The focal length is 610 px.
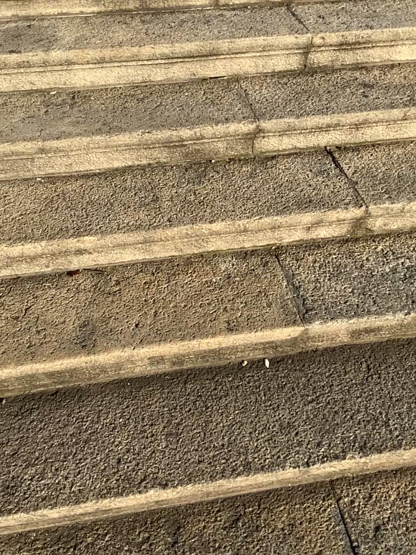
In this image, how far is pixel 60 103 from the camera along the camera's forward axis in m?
1.94

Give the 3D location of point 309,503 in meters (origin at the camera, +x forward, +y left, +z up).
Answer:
(1.49, -0.24, -0.54)

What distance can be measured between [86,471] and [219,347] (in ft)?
1.42

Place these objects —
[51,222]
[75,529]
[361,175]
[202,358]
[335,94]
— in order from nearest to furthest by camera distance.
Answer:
[75,529], [202,358], [51,222], [361,175], [335,94]

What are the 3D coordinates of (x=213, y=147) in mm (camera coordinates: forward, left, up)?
(1874, -18, 401)

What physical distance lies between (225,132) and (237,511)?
3.51ft

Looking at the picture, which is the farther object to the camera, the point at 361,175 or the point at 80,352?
the point at 361,175

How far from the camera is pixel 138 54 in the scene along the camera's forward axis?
6.55 feet

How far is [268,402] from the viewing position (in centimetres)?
157

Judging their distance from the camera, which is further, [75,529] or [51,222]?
[51,222]

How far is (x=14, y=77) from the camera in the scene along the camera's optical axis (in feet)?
6.30

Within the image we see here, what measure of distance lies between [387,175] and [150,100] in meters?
0.79

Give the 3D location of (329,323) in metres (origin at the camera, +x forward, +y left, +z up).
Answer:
(1.60, -0.32, -0.12)

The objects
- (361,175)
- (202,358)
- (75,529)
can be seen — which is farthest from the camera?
(361,175)

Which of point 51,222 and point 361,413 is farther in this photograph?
point 51,222

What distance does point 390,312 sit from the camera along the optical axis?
163 cm

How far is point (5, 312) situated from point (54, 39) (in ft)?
3.18

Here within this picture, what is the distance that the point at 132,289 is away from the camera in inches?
66.7

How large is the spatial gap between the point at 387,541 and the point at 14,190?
4.49ft

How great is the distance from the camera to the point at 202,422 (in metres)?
1.52

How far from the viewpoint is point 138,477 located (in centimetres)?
140

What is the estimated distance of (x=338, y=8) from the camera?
2196mm

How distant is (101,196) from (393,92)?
3.35 ft
